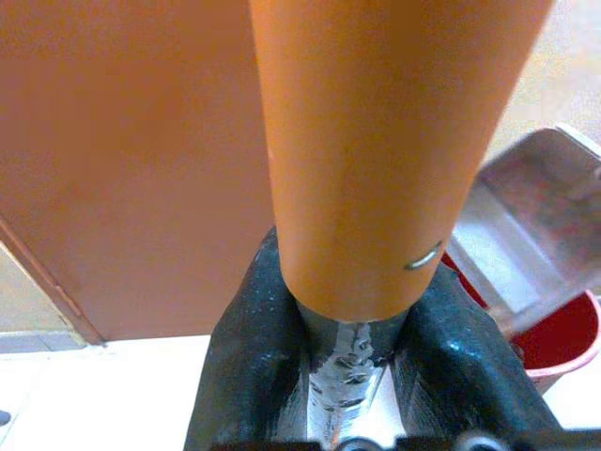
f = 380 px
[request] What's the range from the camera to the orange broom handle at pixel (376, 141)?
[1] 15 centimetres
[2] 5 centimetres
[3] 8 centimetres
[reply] [2]
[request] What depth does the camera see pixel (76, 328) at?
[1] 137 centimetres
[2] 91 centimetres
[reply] [2]
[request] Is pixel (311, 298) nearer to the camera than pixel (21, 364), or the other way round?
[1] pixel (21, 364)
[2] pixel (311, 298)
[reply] [2]
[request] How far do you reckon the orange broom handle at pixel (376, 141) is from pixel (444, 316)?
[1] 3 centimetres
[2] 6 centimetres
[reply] [1]
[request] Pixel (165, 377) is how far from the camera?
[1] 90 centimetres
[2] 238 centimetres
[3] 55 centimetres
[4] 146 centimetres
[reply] [1]
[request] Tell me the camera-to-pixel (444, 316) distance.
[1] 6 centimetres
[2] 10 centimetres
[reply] [1]
